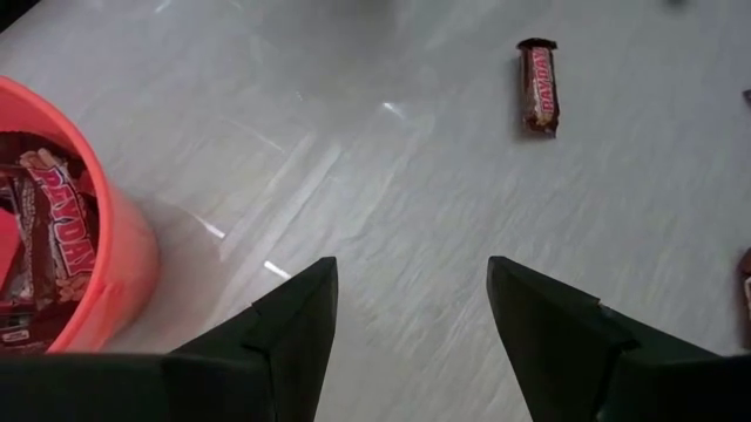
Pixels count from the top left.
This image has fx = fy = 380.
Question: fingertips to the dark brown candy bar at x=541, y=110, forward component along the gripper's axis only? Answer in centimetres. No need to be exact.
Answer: Looks like 24 cm.

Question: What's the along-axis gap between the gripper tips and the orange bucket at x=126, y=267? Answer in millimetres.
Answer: It's 55 mm.

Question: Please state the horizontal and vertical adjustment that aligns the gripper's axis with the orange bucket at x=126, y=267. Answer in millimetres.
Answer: The gripper should go 124 mm left and 25 mm down.

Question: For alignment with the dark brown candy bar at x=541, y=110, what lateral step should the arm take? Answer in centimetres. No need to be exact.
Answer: Roughly 13 cm right.

